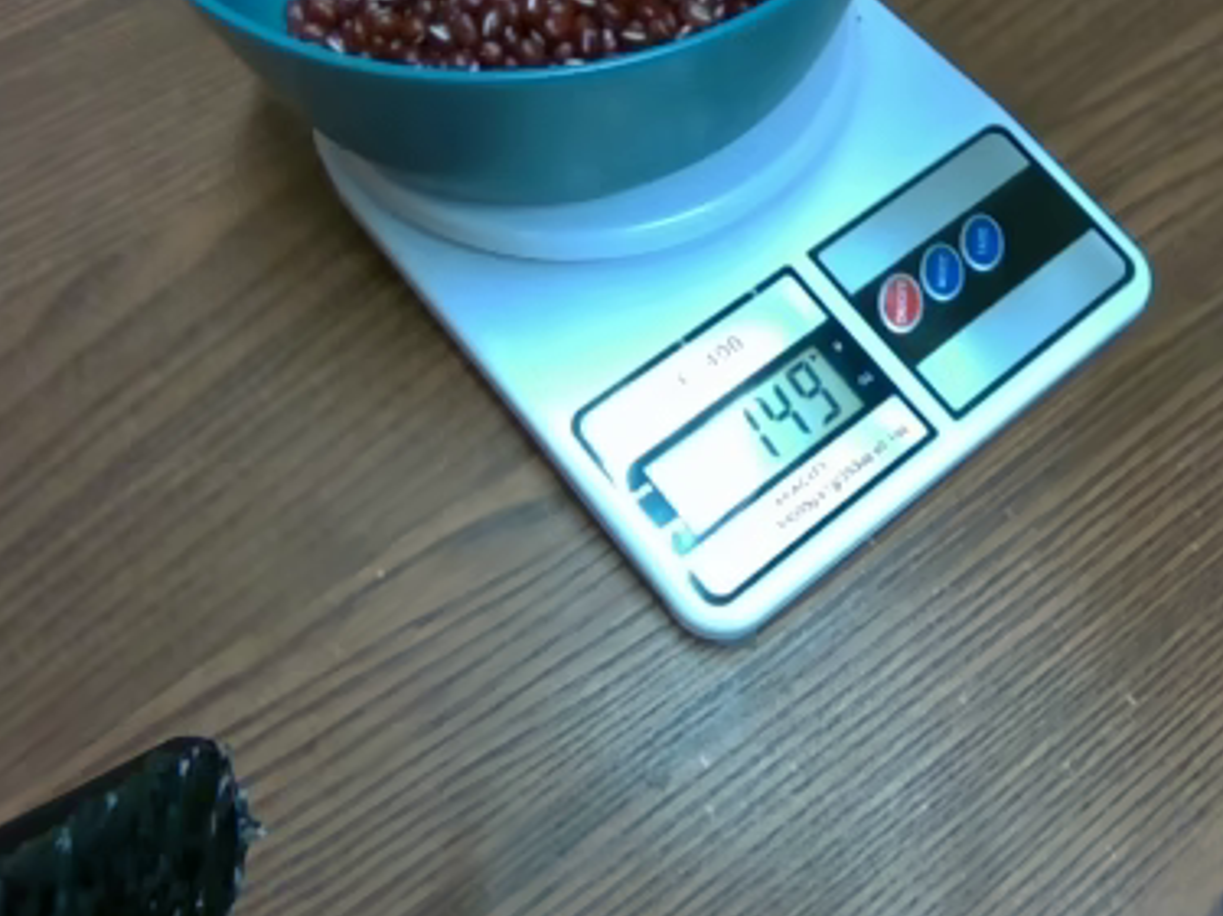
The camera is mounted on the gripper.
[request] Scanning this image left to right, as in English, would you reach the display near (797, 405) after or before the centre?
[reply] after
[request] With the camera turning leftward, would whatever is at the centre of the current view leave the shot later or earlier than the display?
[reply] later
